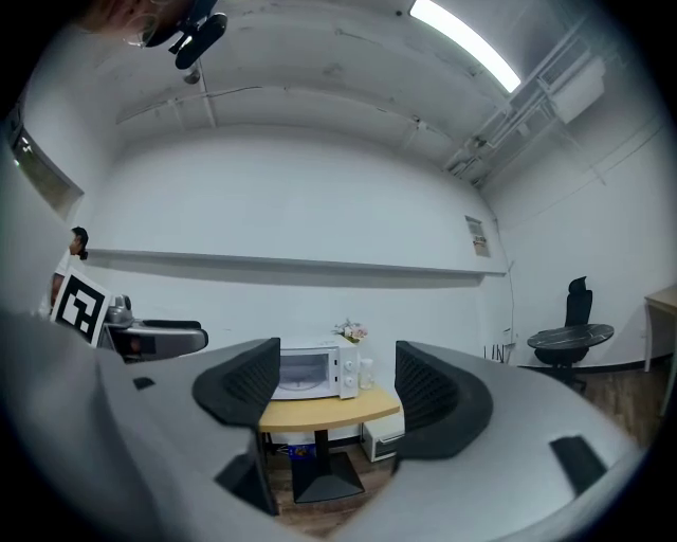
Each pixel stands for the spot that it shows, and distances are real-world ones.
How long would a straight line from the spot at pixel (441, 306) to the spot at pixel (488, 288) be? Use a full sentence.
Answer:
Taking depth into account, the spot at pixel (441, 306) and the spot at pixel (488, 288) are 1.009 m apart.
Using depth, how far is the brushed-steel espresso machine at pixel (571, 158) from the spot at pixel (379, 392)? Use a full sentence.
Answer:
I'd need a view that shows the brushed-steel espresso machine, and this one doesn't.
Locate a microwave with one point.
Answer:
(308, 372)
